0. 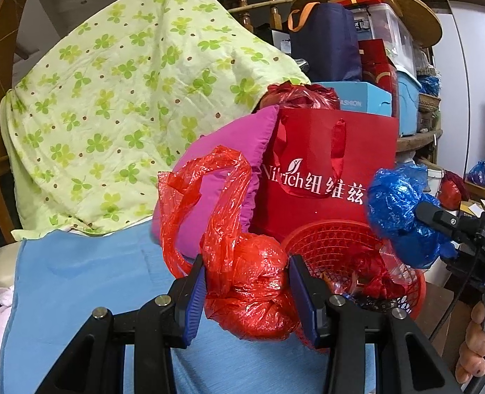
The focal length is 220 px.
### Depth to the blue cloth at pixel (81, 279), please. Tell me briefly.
Close to 0.445 meters.

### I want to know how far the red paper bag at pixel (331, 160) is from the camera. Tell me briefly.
Roughly 0.373 meters from the viewpoint.

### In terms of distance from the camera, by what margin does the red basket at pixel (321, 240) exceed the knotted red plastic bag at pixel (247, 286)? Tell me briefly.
About 0.272 meters.

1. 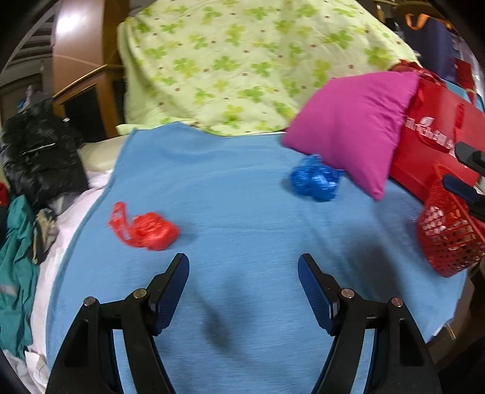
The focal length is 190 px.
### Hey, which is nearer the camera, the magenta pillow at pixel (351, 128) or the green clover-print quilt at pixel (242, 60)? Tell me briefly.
That's the magenta pillow.

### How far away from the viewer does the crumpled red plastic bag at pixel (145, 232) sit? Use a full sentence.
The crumpled red plastic bag at pixel (145, 232) sits about 0.258 meters away.

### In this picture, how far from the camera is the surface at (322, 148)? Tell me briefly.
The surface at (322, 148) sits about 0.435 meters away.

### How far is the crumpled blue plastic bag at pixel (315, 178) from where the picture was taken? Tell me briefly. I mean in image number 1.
The depth is 0.310 meters.

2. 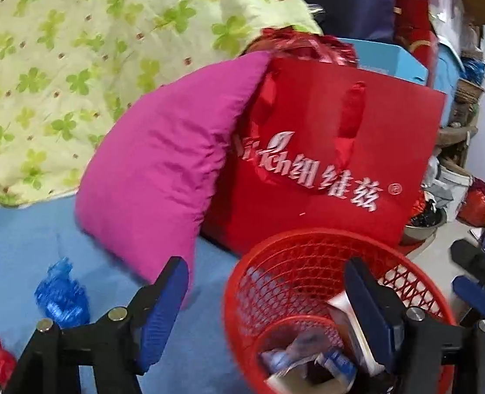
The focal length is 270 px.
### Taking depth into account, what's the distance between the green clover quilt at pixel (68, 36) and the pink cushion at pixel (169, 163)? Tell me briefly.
About 0.813 meters.

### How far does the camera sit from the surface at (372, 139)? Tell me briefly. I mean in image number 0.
Looks like 0.326 meters.

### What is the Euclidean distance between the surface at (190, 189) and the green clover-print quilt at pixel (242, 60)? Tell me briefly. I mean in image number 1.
Straight line: 0.801 meters.

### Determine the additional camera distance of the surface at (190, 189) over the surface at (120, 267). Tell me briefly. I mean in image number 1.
About 0.161 meters.

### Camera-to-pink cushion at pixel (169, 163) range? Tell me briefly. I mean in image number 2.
0.351 meters from the camera.

